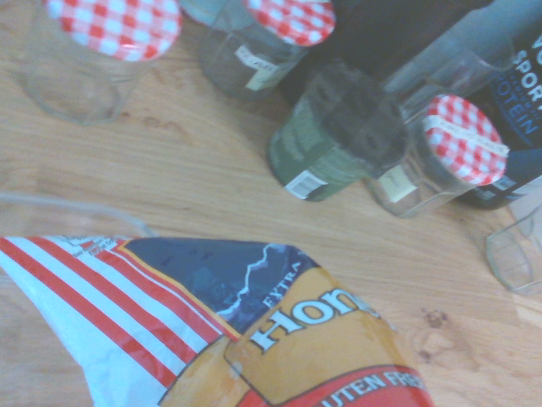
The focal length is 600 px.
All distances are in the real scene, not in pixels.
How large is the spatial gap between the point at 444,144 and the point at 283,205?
5.31 inches

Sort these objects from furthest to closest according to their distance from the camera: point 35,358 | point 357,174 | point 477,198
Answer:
1. point 477,198
2. point 357,174
3. point 35,358

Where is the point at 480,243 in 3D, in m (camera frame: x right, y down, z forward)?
(0.209, 0.040, 0.612)

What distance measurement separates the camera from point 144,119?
1.480 ft

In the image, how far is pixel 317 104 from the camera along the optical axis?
441mm

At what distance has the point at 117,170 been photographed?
1.375 ft

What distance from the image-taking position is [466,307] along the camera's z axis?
55.7cm

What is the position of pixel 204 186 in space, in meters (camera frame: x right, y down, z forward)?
(-0.050, -0.013, 0.454)

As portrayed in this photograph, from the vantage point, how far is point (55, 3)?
331 mm

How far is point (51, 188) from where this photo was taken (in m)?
0.39

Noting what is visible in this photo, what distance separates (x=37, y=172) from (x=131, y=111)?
9.0 cm

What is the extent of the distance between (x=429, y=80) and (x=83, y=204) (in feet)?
0.98

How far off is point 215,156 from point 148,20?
0.13 metres

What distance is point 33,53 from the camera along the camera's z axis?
1.239 feet

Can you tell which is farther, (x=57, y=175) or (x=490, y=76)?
(x=490, y=76)

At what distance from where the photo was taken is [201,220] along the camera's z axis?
1.441 feet

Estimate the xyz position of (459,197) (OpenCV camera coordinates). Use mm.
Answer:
(190, -6, 615)

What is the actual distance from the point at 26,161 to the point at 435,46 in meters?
0.32

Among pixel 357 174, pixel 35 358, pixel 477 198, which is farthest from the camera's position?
pixel 477 198

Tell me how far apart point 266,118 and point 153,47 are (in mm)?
176

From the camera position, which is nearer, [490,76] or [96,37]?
[96,37]

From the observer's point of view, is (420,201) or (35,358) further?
(420,201)

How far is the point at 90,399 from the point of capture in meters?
0.34
